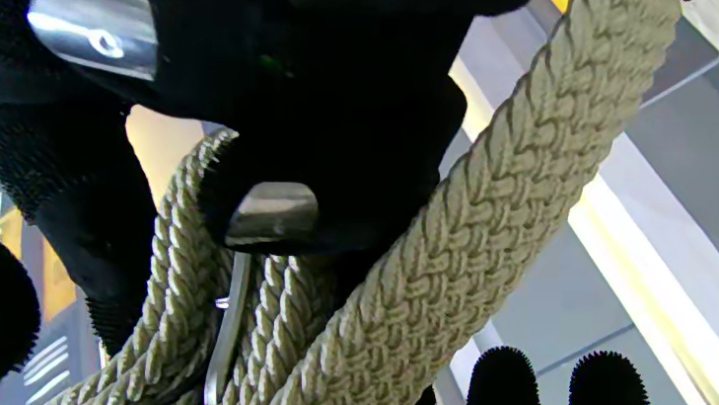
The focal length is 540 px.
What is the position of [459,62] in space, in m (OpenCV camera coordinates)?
(0.090, -0.123, 0.501)

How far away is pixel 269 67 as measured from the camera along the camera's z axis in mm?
66

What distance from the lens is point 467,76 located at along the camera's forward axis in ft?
1.613

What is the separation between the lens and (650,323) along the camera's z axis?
0.347 meters

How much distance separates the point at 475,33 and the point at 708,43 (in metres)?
0.188

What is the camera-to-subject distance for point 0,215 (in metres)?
0.857

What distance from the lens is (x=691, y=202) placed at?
36.7 centimetres

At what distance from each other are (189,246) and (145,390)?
0.090ft

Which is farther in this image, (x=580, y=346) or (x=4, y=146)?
(x=580, y=346)

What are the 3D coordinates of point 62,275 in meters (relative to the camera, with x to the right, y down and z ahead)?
(-0.377, 0.094, 0.701)

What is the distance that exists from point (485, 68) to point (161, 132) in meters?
0.414

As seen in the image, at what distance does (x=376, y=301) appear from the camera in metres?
0.072

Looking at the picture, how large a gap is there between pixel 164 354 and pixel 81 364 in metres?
0.610

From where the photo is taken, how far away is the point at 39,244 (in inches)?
29.86

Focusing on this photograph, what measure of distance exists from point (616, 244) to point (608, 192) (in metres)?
0.042

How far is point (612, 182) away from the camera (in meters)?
0.399

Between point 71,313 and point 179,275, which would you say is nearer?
point 179,275

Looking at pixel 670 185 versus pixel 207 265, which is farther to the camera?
pixel 670 185

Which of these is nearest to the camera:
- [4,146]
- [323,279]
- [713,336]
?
[323,279]

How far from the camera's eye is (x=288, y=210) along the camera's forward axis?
7.2cm

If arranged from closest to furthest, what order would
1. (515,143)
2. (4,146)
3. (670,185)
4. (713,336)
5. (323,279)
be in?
(515,143), (323,279), (4,146), (713,336), (670,185)

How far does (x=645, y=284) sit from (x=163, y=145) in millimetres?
561

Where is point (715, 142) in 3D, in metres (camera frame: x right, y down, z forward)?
(0.253, -0.042, 0.376)
